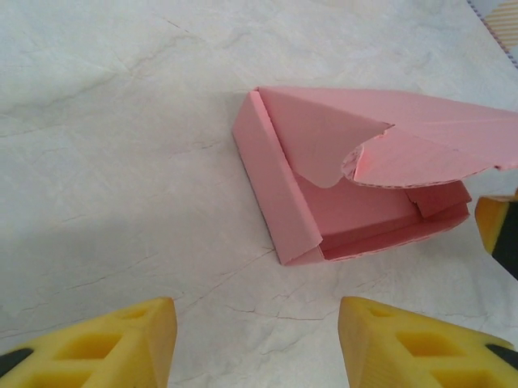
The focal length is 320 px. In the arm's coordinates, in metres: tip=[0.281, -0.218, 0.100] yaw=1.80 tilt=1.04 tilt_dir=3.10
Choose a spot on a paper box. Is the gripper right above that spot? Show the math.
Paper box: at (312, 165)
Going straight down, the gripper lands at: (188, 342)
Gap right in the picture ≈ 0.038 m
Gap up in the picture ≈ 0.075 m
Picture right, in the arm's axes = (cos(yaw), sin(yaw)) = (cos(1.80), sin(1.80)) = (-0.227, 0.974)
Picture up, in the arm's axes = (-sin(yaw), cos(yaw)) = (-0.974, -0.227)
Move = gap right × picture right + gap up × picture up = 0.038 × (-0.227, 0.974) + 0.075 × (-0.974, -0.227) = (-0.082, 0.020) m
Goal = tip + move = (0.281, -0.218) + (-0.082, 0.020) = (0.199, -0.198) m
Length of the move = √((-0.082)² + 0.020²) = 0.084 m
Lined up (within 0.02 m)? 0.084 ≥ 0.02, so no
